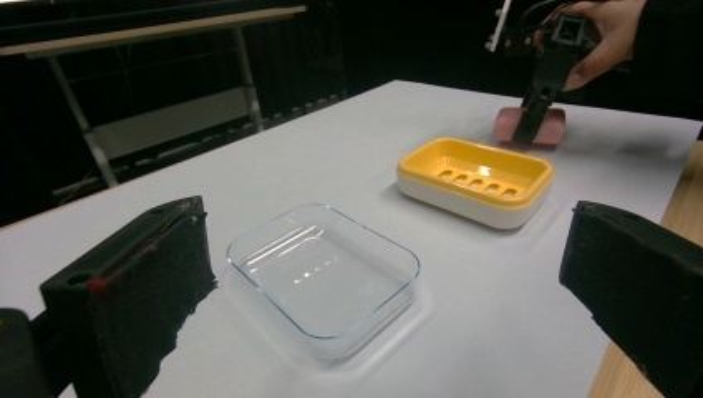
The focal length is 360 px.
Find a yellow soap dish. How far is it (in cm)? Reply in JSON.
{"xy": [511, 179], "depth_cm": 36.1}
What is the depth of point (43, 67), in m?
1.476
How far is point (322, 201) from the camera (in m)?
0.379
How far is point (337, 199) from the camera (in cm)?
37.9
